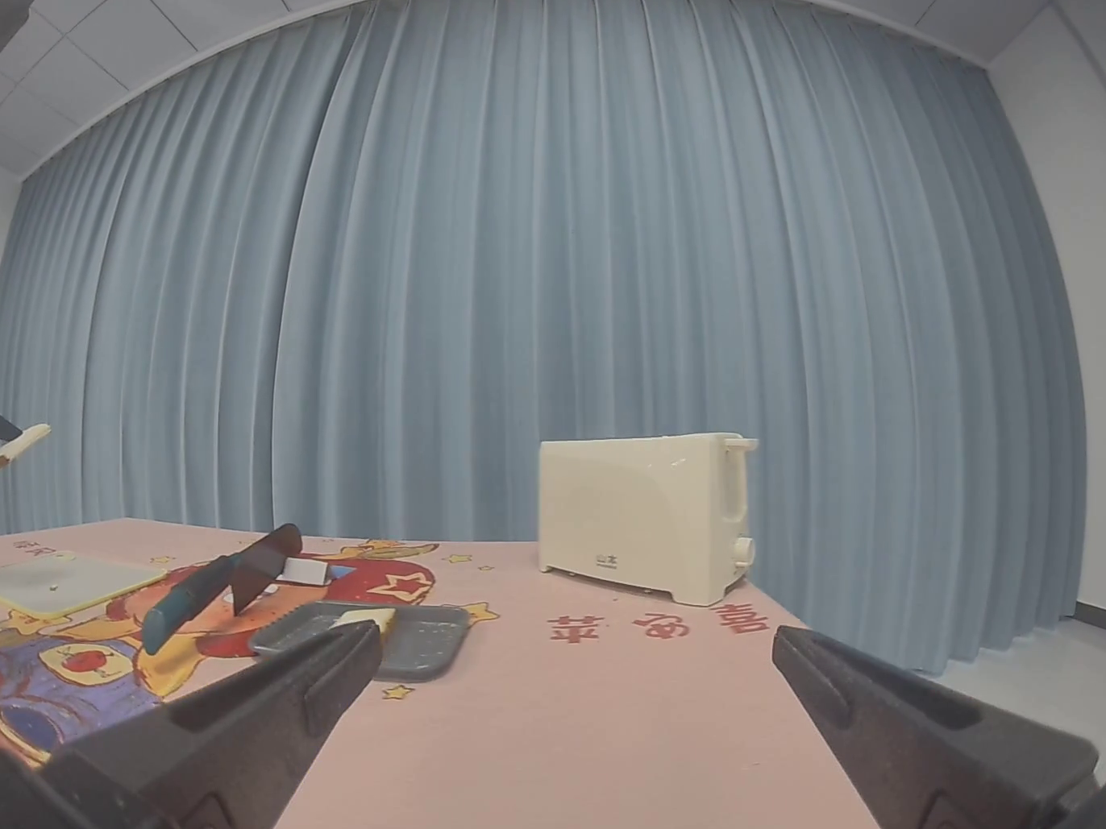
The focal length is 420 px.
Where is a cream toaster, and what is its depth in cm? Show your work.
Location: (647, 513)
Edges: (646, 588), (648, 438)
Span in the image = √((648 − 646)² + (588 − 438)²) = 150 px
Physical span ≈ 15.1 cm
Distance from the camera = focal length × physical span / span in the image = 420 × 15.1 / 150 = 42.3 cm
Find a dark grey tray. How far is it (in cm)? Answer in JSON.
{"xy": [422, 646], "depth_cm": 28.8}
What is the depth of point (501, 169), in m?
1.198
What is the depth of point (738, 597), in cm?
37.9
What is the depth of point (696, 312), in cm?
118.3
